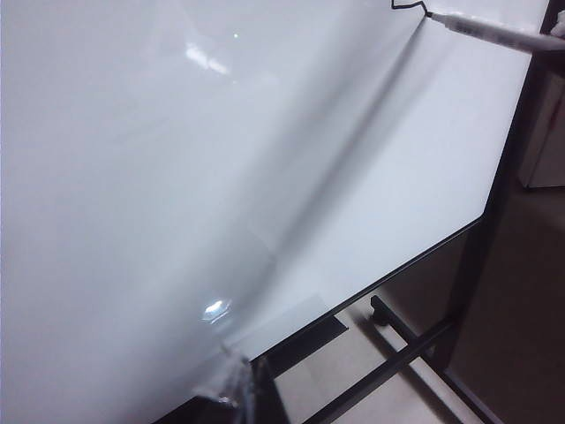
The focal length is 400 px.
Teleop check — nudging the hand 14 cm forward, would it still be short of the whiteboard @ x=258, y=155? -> yes
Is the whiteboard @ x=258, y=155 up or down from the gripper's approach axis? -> down
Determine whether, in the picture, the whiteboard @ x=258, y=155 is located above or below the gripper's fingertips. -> above
